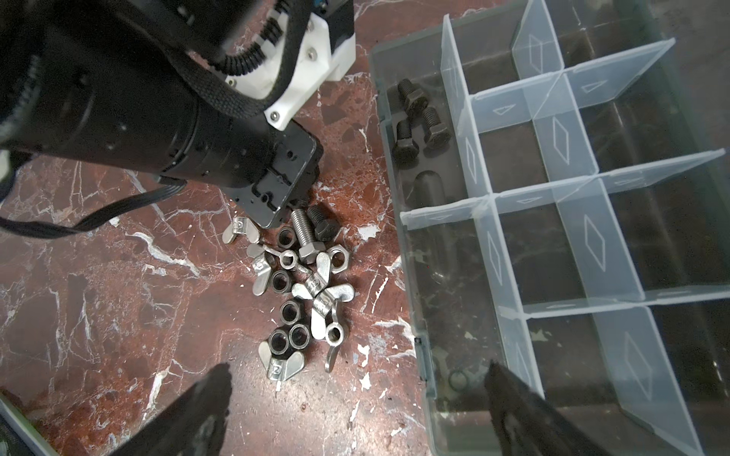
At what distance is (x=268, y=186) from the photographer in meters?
0.172

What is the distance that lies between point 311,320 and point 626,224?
0.268 metres

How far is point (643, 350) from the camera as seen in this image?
0.150 meters

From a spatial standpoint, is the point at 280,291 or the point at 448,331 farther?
the point at 280,291

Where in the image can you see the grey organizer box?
[398,189]

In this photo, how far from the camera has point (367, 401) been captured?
0.220 meters

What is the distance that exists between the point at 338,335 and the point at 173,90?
0.662 feet

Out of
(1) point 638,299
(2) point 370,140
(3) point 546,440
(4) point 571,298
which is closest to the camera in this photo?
(3) point 546,440

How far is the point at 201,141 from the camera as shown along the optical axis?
12.1 centimetres

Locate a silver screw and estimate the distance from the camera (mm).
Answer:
(303, 233), 245 mm

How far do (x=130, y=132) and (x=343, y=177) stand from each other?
18.5cm

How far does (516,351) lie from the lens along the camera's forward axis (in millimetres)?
173

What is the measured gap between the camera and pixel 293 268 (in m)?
0.246

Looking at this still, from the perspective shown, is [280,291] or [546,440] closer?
[546,440]

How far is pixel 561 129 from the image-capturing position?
18.8cm

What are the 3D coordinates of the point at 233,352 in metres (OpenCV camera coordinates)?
(-0.122, 0.115, 0.257)

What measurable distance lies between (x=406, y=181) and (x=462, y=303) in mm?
114

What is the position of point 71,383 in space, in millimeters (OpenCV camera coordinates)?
(-329, 167, 297)

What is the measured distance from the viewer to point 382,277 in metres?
0.237
